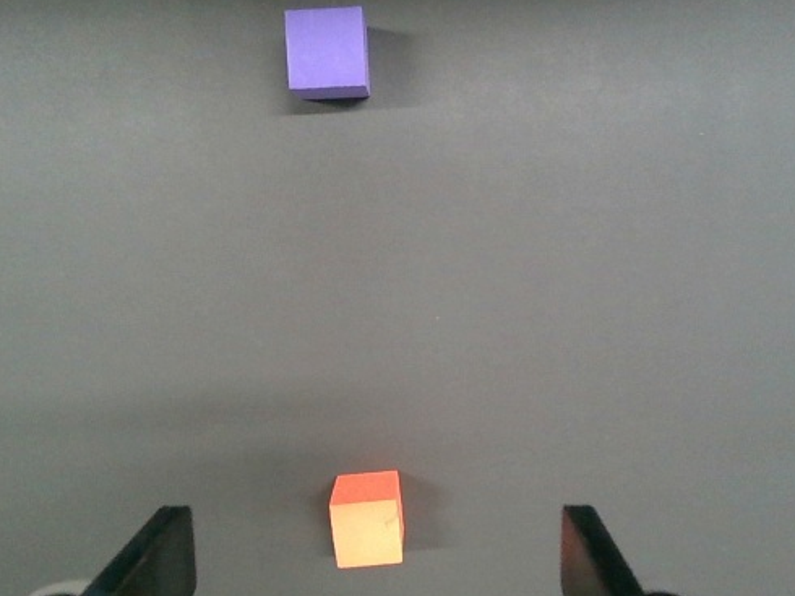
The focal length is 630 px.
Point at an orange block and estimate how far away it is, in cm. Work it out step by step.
Pixel: (364, 499)
Endpoints: (362, 473), (371, 565)
Apparent span = √((371 − 362)² + (565 − 473)²) = 92 px
Actual span ≈ 8.3 cm
Depth = focal length × actual span / apparent span = 630 × 8.3 / 92 = 56.8 cm
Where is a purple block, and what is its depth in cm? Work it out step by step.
Pixel: (328, 67)
Endpoints: (325, 8), (329, 97)
Apparent span = √((329 − 325)² + (97 − 8)²) = 89 px
Actual span ≈ 6.7 cm
Depth = focal length × actual span / apparent span = 630 × 6.7 / 89 = 47.4 cm
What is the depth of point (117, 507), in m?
0.623
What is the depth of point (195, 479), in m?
0.618
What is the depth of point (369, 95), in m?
0.538
